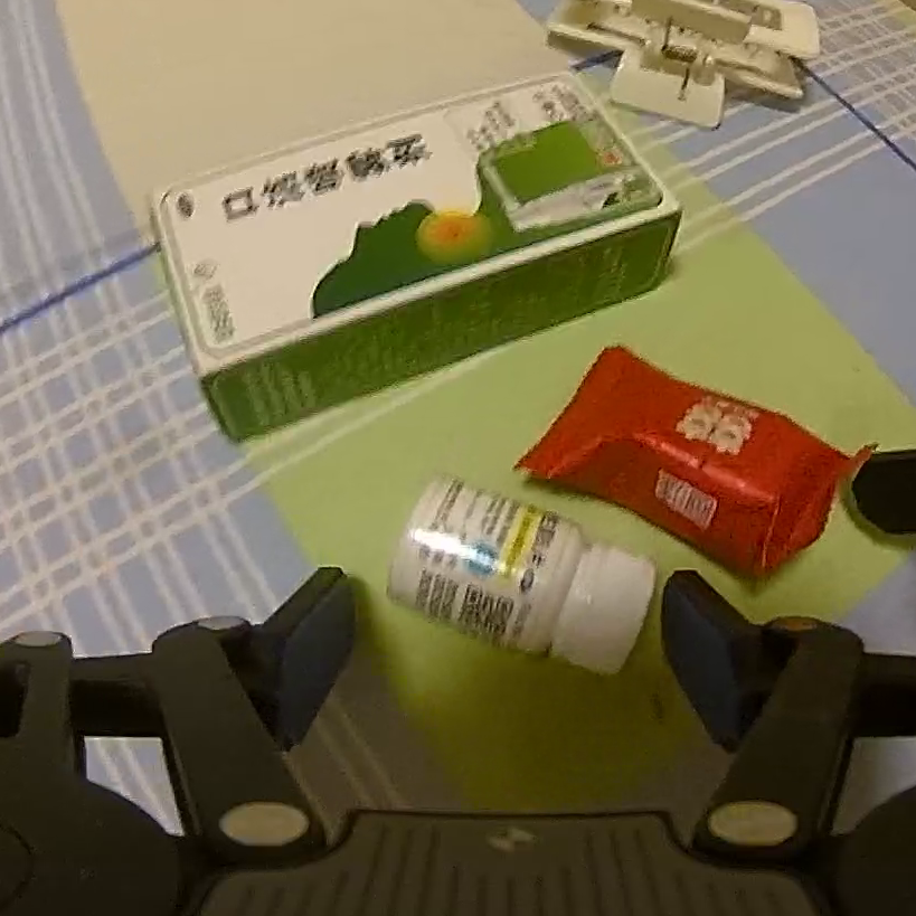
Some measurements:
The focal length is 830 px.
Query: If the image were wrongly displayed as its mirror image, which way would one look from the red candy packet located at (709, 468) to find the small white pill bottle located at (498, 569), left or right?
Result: right
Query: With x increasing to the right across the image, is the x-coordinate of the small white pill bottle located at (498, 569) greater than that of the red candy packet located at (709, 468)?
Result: no
